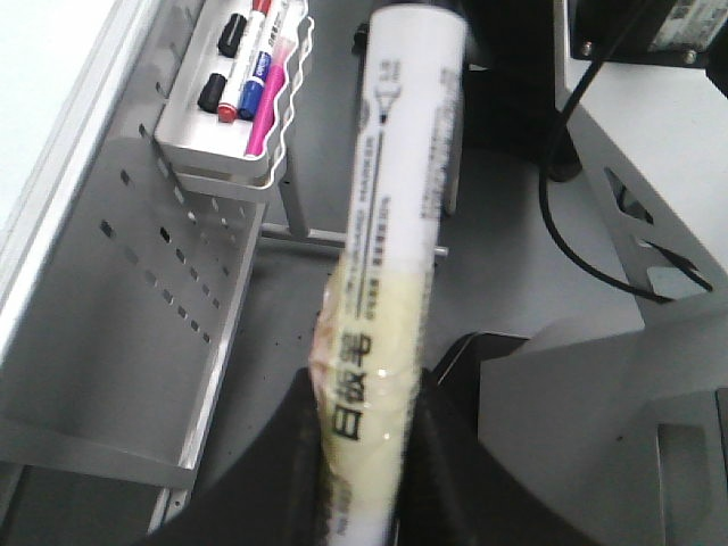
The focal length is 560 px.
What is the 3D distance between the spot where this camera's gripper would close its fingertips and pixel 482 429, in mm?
789

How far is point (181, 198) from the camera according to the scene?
0.496m

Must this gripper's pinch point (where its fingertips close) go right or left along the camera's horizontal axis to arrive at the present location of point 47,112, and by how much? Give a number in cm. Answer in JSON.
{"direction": "left", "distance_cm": 13.9}

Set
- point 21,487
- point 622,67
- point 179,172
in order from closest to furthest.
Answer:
point 21,487 → point 622,67 → point 179,172

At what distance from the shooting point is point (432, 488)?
0.075 m

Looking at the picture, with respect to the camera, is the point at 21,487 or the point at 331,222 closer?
the point at 21,487

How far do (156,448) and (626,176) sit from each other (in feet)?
1.511

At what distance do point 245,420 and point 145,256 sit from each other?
0.673 metres

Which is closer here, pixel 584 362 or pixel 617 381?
pixel 617 381

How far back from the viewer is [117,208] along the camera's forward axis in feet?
1.271

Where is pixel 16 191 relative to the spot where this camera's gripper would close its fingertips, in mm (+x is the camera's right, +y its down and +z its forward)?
(-143, -57, 117)

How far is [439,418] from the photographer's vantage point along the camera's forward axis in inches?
3.62

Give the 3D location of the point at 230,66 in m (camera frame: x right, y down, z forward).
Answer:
(-0.115, -0.157, 0.483)

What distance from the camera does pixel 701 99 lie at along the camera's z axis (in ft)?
1.322

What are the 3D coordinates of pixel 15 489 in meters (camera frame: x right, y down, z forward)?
(-0.199, 0.137, 0.322)

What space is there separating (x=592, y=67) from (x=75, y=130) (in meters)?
0.302

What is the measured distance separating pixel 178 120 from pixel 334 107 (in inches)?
37.05

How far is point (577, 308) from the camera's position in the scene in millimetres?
1135

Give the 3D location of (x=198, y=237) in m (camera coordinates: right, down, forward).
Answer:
(-0.163, -0.013, 0.549)

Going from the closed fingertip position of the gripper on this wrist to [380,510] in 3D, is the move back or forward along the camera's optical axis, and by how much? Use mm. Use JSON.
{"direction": "back", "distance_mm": 22}

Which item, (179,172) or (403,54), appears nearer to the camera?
(403,54)

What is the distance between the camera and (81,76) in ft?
0.859

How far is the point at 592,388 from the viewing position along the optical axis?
587mm

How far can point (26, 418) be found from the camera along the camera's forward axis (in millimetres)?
313

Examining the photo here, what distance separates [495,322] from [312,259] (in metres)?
0.395

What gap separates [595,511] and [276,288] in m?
0.754

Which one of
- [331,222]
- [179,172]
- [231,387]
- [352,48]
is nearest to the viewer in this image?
[179,172]
